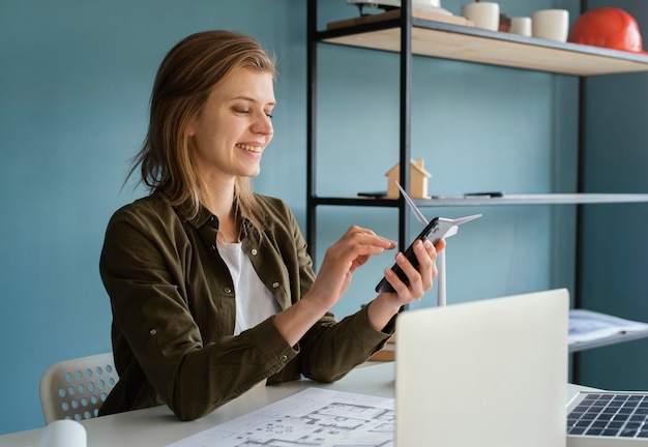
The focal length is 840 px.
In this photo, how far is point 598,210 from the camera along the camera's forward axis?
3455 mm

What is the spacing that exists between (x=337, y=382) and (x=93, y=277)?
3.26 feet

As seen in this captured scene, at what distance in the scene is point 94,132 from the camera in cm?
225

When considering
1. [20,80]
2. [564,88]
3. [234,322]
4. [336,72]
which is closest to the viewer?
[234,322]

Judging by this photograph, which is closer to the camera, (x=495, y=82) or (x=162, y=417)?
(x=162, y=417)

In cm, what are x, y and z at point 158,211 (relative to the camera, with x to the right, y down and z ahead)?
(-30, -2, 154)

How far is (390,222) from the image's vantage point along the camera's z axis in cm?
291

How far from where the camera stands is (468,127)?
3105mm

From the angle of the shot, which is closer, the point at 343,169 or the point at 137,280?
the point at 137,280

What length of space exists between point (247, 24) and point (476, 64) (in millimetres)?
988

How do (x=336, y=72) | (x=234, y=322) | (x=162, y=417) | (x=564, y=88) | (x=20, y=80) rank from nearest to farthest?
(x=162, y=417) → (x=234, y=322) → (x=20, y=80) → (x=336, y=72) → (x=564, y=88)

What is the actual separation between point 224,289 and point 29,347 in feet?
2.82

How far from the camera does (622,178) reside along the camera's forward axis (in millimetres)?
3377

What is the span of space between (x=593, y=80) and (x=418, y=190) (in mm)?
1410

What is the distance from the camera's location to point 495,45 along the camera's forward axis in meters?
2.66

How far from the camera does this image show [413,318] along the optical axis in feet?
2.60

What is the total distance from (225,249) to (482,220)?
1745mm

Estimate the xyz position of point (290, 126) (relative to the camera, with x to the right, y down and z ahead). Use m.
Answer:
(-0.11, -0.31, 2.65)

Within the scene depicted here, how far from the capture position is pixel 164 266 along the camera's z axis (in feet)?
4.81

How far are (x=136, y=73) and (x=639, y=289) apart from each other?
7.11 ft

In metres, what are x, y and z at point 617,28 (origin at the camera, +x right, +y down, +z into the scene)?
(1.03, -0.68, 2.94)

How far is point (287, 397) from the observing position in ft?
4.65

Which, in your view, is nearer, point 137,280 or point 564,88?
point 137,280
